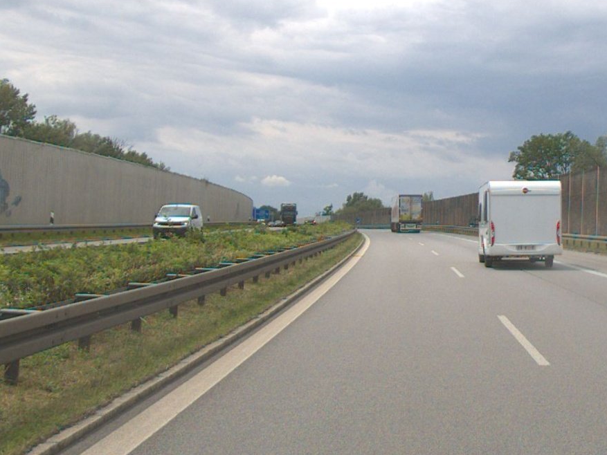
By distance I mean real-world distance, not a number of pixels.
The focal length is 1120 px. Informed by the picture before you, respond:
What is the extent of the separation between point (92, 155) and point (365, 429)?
5917 centimetres

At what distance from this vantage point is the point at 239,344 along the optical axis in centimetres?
1405

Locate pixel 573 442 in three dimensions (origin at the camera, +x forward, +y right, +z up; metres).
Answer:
(7.50, 1.84, -1.40)

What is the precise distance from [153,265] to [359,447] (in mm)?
8900

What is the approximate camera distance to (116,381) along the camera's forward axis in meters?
9.81

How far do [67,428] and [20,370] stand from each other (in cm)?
148

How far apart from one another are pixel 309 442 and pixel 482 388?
8.87 ft

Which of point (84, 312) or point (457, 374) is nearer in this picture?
point (84, 312)

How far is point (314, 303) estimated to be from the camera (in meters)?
20.6

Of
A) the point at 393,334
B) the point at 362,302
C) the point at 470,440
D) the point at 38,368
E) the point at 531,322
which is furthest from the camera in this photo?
the point at 362,302

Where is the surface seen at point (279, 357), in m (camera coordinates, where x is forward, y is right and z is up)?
(12.69, -0.26, -1.39)

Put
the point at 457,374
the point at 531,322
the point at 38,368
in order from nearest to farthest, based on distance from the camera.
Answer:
the point at 38,368, the point at 457,374, the point at 531,322

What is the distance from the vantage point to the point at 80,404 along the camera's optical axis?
28.5 ft

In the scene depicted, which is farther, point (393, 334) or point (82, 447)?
point (393, 334)

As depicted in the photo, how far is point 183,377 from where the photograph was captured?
11111mm

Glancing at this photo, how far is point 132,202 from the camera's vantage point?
3020 inches

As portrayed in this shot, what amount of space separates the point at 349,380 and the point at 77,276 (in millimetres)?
3125

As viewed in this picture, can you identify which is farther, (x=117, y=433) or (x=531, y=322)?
(x=531, y=322)

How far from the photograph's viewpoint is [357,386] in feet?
34.1

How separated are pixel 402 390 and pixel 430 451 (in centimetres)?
257

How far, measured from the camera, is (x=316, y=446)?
7731 mm

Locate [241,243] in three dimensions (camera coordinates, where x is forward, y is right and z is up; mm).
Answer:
(25033, -1349, -341)

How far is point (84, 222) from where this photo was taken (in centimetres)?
6483
